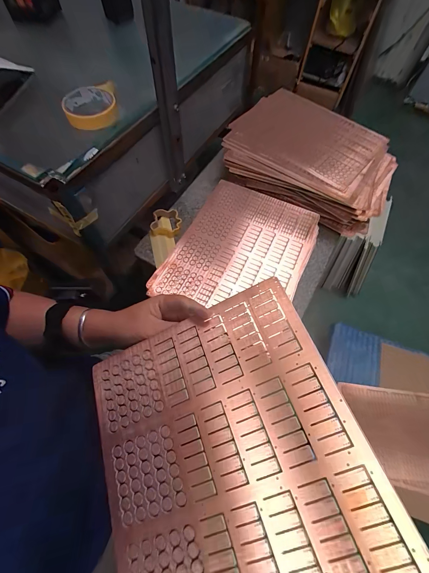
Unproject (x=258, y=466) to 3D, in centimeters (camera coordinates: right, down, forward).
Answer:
(3.7, 15.3, 21.5)

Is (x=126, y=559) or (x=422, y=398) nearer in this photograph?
(x=126, y=559)

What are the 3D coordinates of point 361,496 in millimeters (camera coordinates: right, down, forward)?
(108, 154, 186)

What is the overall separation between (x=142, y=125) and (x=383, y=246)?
1.26m

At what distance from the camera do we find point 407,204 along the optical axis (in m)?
1.31

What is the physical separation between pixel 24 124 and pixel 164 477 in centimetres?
61.1

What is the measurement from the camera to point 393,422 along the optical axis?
83.9cm

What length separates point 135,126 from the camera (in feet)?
1.44

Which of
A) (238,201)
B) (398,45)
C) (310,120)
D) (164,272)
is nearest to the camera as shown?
(164,272)

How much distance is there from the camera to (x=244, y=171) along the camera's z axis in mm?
612

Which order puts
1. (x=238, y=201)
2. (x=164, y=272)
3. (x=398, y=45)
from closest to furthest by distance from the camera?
(x=164, y=272) < (x=238, y=201) < (x=398, y=45)

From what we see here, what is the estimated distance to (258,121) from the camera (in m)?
0.69

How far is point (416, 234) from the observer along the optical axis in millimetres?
1309

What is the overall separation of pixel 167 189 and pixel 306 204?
343 mm

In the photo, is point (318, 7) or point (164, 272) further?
point (318, 7)

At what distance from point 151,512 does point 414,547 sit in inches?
8.01

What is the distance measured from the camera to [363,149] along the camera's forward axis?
1.998 ft

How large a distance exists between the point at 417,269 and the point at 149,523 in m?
1.51

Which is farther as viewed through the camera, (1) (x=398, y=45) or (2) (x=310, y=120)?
(1) (x=398, y=45)

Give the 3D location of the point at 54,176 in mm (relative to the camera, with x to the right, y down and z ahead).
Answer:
(-238, -163, 375)

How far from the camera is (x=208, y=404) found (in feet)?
0.81

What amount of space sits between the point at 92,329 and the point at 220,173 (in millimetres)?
548

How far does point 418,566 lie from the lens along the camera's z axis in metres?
0.16
